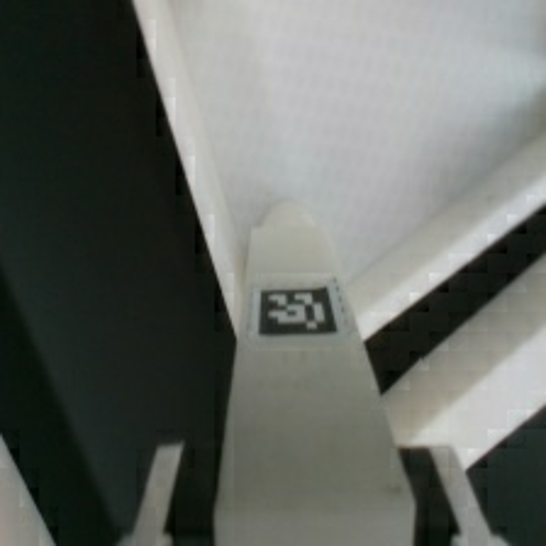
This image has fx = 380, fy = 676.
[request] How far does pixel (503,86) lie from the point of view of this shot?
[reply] 17.3 cm, roughly.
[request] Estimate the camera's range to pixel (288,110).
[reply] About 17.5 cm.
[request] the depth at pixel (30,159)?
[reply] Approximately 17.9 cm.
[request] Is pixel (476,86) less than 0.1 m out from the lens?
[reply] no
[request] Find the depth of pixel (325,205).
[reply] 18.2 cm, roughly.
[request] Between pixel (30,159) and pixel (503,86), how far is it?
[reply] ~21.7 cm
